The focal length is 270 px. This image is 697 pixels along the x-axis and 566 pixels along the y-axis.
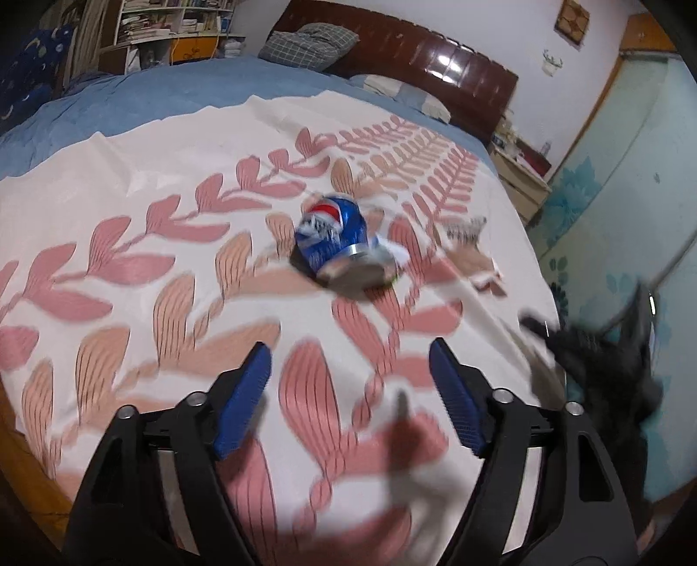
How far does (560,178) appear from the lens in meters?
1.397

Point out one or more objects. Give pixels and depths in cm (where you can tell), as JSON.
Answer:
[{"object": "bedspread", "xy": [131, 279], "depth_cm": 16.4}, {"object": "crushed blue cola can", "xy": [338, 242], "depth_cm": 20.4}, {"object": "dark headboard", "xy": [436, 57], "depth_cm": 125.7}, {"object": "checked pillow", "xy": [309, 44]}]

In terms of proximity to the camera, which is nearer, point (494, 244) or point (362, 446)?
point (362, 446)

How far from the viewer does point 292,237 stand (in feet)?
0.878

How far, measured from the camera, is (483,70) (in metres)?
1.217

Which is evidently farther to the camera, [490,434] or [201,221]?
[201,221]

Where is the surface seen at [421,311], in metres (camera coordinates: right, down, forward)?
(0.066, 0.029, 0.237)

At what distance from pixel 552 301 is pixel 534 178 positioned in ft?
4.916

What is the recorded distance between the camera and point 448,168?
641 mm

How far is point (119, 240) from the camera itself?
0.180 m

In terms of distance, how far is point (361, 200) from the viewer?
1.046 ft

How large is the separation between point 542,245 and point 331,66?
6.079ft

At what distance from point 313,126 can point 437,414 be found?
59.9 centimetres

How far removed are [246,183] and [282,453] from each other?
0.304m

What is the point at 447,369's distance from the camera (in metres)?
0.096

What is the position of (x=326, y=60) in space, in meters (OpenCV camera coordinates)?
(-0.138, -1.369, 1.254)

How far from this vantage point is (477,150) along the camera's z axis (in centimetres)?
109.6

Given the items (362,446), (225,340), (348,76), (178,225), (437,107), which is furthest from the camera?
(348,76)
